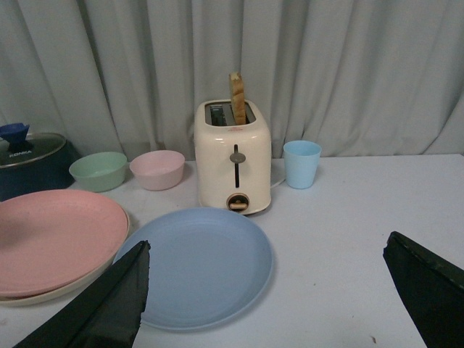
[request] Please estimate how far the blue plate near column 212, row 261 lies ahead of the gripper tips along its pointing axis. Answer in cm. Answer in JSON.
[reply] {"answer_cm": 24.2}
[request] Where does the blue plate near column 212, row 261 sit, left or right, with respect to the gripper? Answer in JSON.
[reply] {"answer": "left"}
